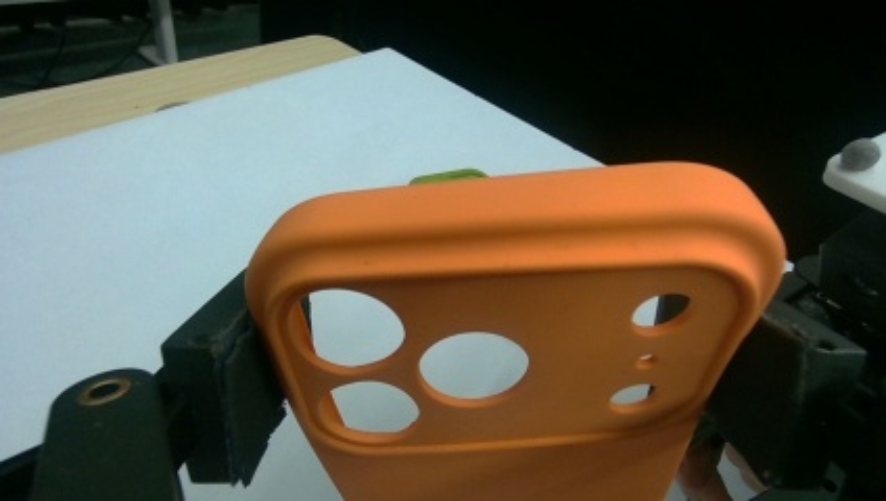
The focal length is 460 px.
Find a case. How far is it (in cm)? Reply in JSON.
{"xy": [523, 272], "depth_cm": 6.0}
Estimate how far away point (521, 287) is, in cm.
6.1
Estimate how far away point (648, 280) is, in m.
0.061
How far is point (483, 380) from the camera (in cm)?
25.1
